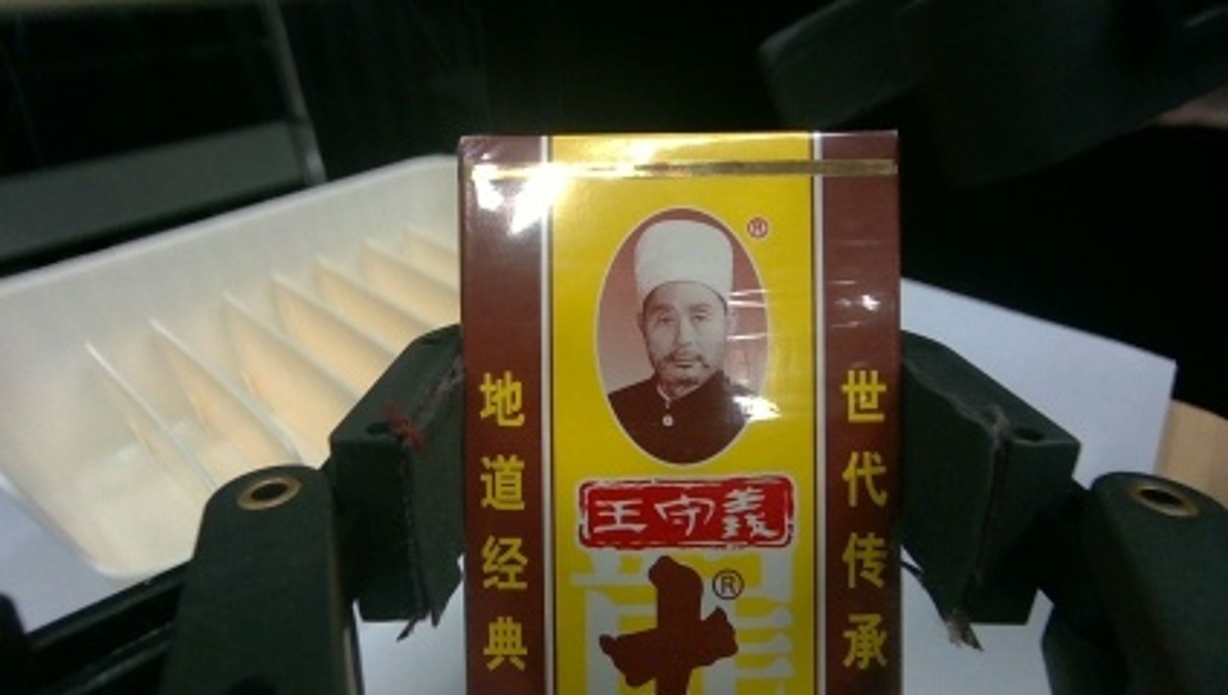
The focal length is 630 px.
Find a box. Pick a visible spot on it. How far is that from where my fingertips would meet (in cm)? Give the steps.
Where the fingertips would meet: at (667, 389), depth ≈ 11.4 cm
Box: at (679, 259), depth ≈ 7.8 cm
Forward = object depth - fingertip depth = 7.8 - 11.4 = -3.6 cm
Right of the fingertips ≈ -0.2 cm
Down from the fingertips ≈ -1.9 cm
Distance = √(forward² + right² + down²) = √((-3.6)² + (-0.2)² + (-1.9)²) = 4.1 cm
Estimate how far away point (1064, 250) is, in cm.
74.7
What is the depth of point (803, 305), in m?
0.078
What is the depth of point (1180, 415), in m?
0.342
